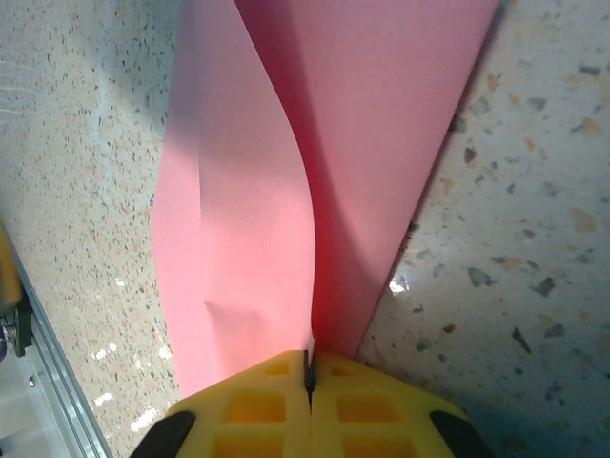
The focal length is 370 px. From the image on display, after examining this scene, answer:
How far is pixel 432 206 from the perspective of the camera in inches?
2.71

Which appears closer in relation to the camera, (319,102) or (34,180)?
(319,102)

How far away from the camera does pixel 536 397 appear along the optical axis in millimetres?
61

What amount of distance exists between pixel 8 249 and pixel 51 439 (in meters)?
0.18

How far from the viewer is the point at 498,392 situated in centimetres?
6.5

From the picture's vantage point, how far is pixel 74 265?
221 mm

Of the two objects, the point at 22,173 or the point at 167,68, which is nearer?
the point at 167,68

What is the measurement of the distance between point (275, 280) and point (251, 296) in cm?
1.1

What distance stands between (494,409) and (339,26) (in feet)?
0.26

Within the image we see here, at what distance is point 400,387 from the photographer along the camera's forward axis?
0.07 metres

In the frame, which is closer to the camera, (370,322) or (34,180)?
(370,322)

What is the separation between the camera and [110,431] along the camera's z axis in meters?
0.22

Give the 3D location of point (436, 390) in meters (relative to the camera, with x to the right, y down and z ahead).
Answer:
(0.026, 0.031, 0.074)

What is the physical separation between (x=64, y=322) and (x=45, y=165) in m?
0.11

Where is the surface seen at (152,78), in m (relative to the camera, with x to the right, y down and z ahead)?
(-0.054, -0.054, 0.129)

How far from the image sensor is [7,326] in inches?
13.20

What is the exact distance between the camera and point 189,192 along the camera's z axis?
0.400 feet

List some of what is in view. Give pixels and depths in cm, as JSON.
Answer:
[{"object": "folded paper", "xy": [315, 163], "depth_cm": 8.1}]
